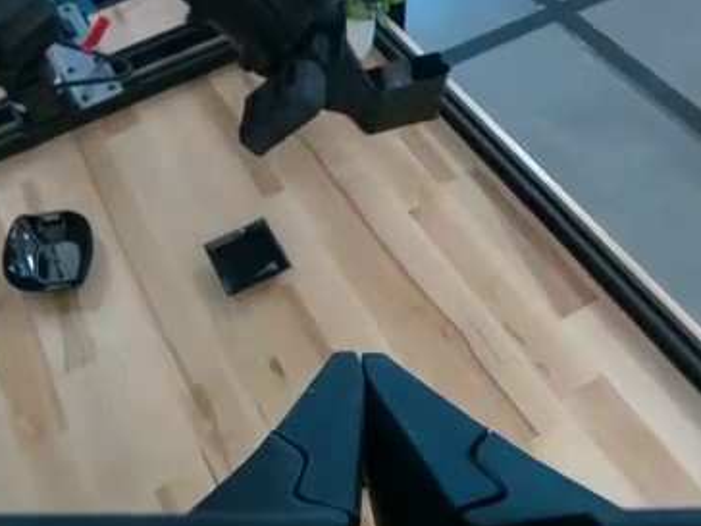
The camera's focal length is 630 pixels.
1. please estimate depth for point x=648, y=241
Answer in a sentence.
The distance from the camera to point x=648, y=241 comes out to 157.2 cm.
2. What is the depth value of point x=260, y=315? Answer in a sentence.
Point x=260, y=315 sits 54.8 cm from the camera.
3. What distance is point x=45, y=147 from the camera at? Answer in a sentence.
Point x=45, y=147 lies at roughly 67.0 cm from the camera.
